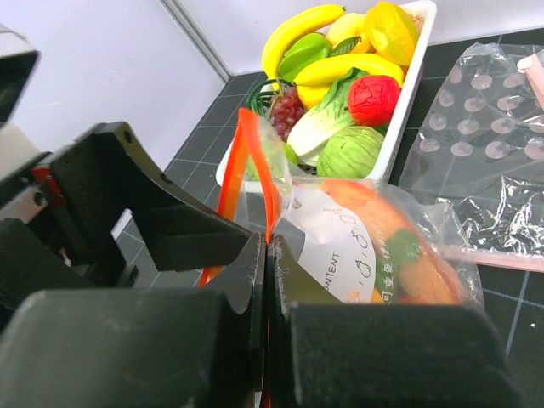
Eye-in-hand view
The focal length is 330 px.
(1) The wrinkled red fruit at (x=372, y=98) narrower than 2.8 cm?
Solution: no
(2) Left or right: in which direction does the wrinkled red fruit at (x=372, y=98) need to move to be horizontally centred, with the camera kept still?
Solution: left
